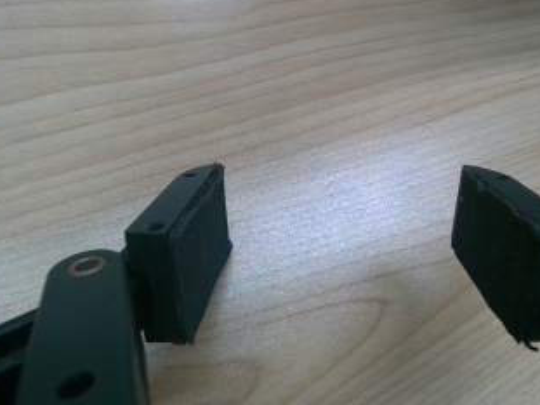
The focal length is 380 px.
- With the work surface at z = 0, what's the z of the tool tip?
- roughly 1.6 centimeters
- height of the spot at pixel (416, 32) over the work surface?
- roughly 0.0 centimeters
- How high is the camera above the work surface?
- roughly 10.6 centimeters
